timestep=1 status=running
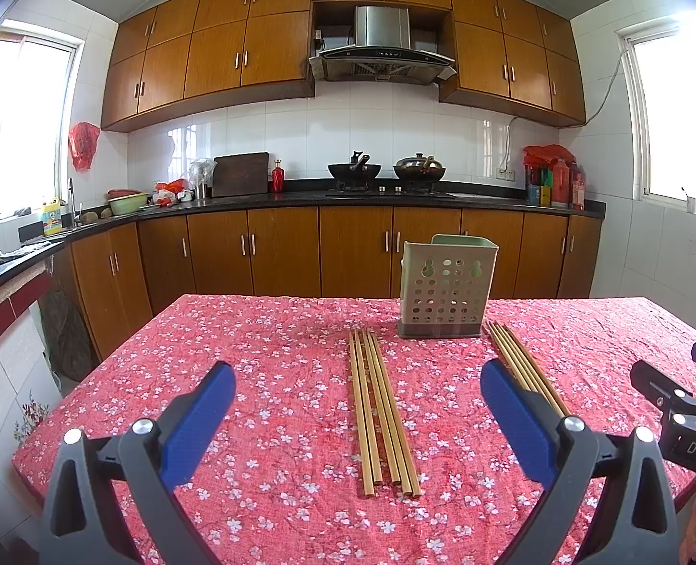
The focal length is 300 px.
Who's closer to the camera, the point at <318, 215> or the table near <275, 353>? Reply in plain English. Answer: The table near <275, 353>, it seems.
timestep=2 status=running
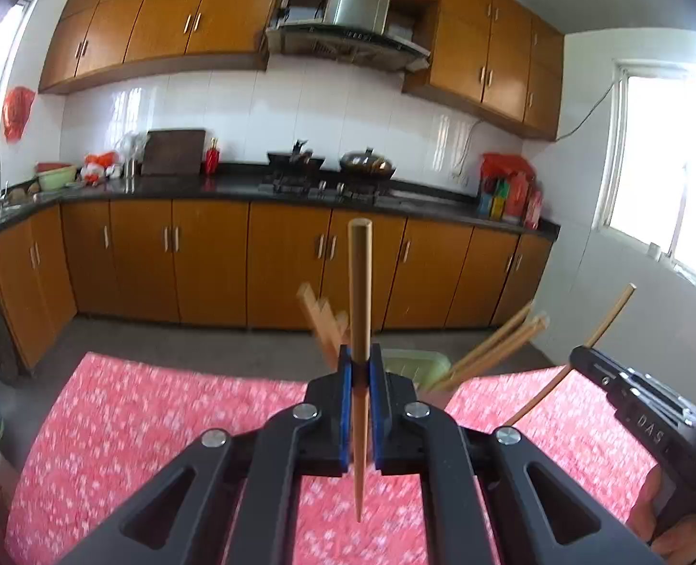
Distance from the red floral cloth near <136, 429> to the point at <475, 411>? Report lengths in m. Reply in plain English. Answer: Roughly 0.5 m in a straight line.
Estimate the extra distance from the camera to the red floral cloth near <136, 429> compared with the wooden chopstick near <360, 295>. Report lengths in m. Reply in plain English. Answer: Roughly 0.2 m farther from the camera.
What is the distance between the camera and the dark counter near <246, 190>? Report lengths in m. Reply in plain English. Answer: Maybe 1.3 m.
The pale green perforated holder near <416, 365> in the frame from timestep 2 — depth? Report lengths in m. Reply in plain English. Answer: Its depth is about 0.3 m.
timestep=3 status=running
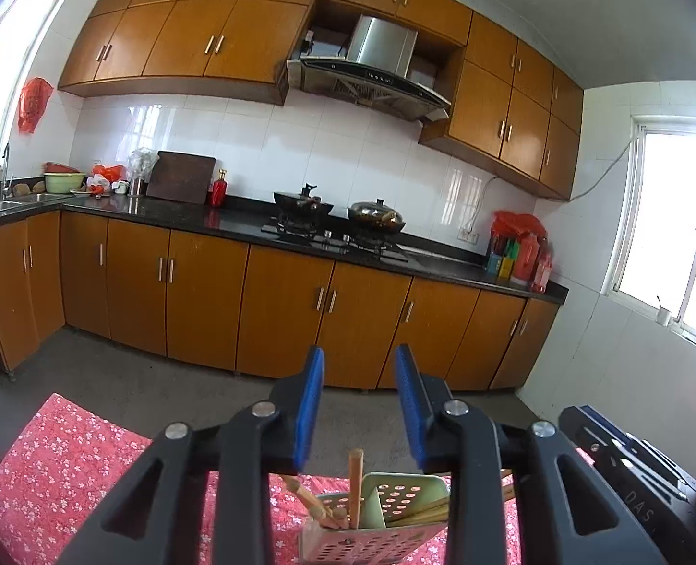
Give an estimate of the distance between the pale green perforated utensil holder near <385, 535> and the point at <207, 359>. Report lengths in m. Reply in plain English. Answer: I get 1.4 m.
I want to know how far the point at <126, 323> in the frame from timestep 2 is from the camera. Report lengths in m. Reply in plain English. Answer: Depth: 1.3 m.
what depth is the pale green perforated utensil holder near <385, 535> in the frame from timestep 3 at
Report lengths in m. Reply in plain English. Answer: It's 0.2 m away.
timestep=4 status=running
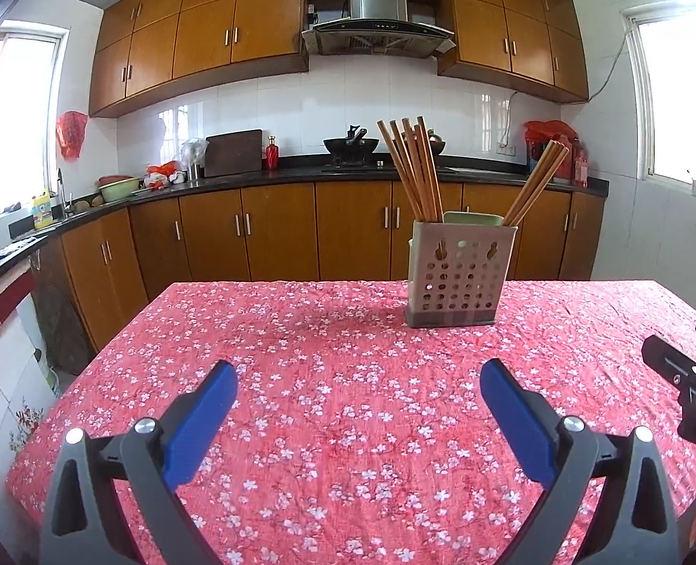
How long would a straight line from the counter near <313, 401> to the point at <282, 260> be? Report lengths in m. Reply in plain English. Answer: Approximately 1.3 m.
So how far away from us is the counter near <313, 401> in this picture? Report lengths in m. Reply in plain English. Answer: Close to 0.3 m.
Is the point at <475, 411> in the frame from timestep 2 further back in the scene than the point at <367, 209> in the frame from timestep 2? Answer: No.
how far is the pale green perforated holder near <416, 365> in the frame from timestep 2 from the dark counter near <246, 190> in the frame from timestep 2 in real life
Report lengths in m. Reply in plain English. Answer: 1.2 m or so.
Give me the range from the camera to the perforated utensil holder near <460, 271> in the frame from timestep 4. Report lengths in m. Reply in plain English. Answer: Looks like 0.3 m.
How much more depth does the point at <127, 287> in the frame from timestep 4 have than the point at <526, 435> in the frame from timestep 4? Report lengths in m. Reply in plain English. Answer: 1.3 m farther.
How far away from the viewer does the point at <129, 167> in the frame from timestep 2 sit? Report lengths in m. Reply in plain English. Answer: Roughly 1.4 m from the viewpoint.
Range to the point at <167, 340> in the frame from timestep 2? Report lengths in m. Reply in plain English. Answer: Somewhere near 1.3 m.
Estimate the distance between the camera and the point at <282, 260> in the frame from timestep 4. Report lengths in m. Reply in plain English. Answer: That's 1.5 m.
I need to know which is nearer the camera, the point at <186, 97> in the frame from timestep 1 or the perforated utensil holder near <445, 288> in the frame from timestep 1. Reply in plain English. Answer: Closer: the perforated utensil holder near <445, 288> in the frame from timestep 1
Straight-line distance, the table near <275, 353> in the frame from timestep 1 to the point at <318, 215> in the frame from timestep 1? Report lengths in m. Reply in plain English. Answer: Somewhere around 1.2 m.
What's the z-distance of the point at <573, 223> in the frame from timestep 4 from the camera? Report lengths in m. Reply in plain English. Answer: 1.5 m, roughly.
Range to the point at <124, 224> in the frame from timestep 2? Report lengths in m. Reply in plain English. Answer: I'd say 1.1 m.
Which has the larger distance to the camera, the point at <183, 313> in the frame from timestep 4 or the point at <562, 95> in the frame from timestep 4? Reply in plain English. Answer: The point at <562, 95> in the frame from timestep 4, by depth.
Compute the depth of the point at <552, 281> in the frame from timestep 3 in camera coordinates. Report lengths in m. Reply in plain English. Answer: About 1.7 m.
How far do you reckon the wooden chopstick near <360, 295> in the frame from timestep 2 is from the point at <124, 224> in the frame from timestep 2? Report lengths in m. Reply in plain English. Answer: That's roughly 1.5 m.
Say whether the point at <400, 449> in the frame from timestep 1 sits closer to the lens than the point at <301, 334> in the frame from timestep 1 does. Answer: Yes.
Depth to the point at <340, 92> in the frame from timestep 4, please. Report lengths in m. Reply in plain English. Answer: The camera is 1.7 m from the point at <340, 92> in the frame from timestep 4.
